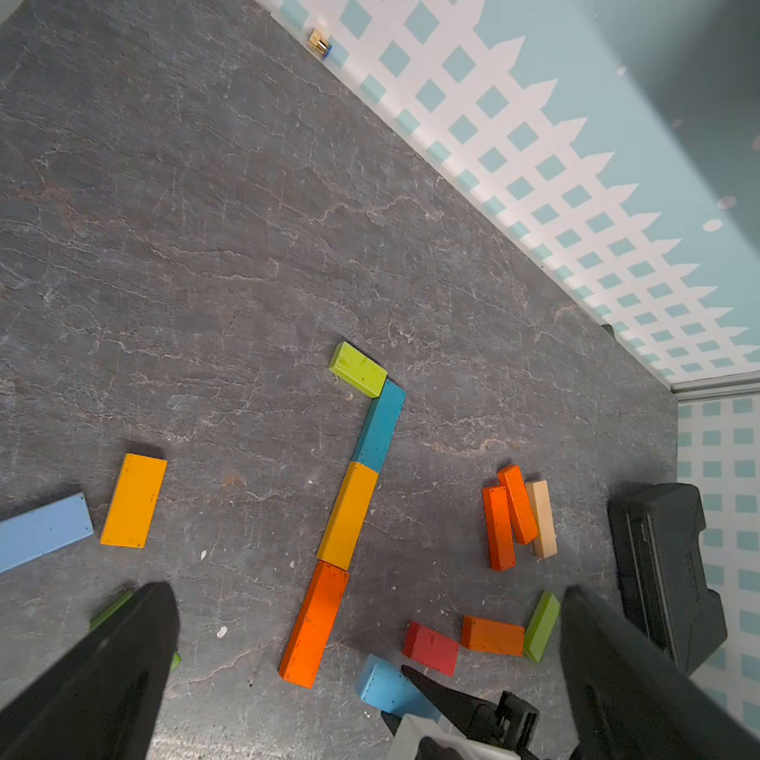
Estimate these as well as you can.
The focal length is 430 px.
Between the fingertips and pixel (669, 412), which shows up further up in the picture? Pixel (669, 412).
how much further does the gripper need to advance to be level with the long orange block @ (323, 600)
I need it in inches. Around 7.3 inches.
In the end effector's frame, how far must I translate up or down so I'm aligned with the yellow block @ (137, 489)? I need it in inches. 5.0 inches down.
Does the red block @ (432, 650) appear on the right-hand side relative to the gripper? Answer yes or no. Yes.
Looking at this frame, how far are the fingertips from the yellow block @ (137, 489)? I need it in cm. Around 27.6 centimetres.
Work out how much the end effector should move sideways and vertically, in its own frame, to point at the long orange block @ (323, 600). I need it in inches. 1.4 inches to the left, 9.9 inches down.
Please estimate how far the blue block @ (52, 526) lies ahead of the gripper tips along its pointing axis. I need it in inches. Around 5.7 inches.
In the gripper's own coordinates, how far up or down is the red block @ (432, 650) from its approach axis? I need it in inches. 13.5 inches down.
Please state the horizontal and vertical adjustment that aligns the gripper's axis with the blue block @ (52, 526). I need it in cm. 20.8 centimetres to the left, 12.7 centimetres down.
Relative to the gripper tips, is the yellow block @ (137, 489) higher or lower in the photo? Higher.
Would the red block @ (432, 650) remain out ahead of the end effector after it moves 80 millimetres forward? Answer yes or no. Yes.
